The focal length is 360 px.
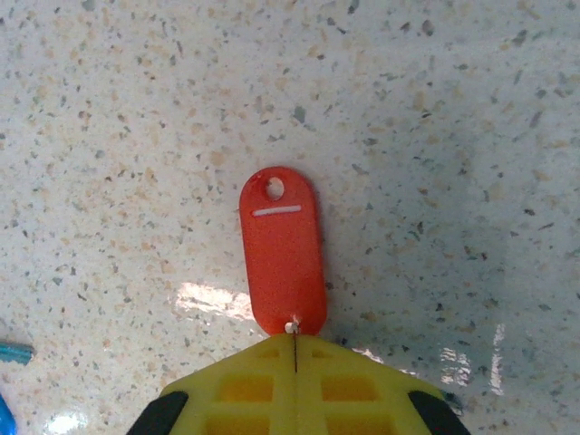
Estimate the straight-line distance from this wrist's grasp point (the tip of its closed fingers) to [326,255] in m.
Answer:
0.027

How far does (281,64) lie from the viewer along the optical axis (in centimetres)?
9.0

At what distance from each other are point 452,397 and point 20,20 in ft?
0.563

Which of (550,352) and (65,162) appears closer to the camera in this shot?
(550,352)

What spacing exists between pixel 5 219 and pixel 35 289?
2.9 centimetres

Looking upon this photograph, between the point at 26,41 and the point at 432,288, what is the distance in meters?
0.144

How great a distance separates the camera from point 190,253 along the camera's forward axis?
11.1 cm

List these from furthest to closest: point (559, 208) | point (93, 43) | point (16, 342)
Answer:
1. point (16, 342)
2. point (93, 43)
3. point (559, 208)

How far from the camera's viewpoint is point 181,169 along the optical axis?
0.347ft

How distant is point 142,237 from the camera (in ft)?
0.379

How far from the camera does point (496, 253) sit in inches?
3.36

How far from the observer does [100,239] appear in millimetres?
121

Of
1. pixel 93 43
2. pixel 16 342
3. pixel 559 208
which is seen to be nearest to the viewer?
pixel 559 208

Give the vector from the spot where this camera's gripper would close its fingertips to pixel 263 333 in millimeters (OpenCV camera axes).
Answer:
(-10, 0, 17)

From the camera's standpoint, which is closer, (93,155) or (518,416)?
(518,416)

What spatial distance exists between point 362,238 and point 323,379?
0.126 feet

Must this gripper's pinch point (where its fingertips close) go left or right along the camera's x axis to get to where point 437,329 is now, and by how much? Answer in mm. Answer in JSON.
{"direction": "right", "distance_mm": 37}

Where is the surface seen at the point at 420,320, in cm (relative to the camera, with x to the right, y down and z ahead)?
(3.4, 2.7, 9.5)

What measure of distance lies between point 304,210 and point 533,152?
5.4 cm

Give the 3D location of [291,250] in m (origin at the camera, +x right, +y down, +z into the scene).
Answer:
(0.000, 0.008, 0.097)

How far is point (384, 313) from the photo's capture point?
0.097 metres

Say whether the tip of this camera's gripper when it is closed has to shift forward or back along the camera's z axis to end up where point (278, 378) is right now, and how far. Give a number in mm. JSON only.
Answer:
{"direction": "back", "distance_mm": 24}

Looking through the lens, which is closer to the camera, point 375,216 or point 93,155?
point 375,216

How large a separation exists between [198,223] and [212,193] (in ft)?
0.035

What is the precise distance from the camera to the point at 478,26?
3.01 inches

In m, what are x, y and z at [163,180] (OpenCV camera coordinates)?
(-0.039, -0.012, 0.108)

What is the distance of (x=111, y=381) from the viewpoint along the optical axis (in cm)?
13.5
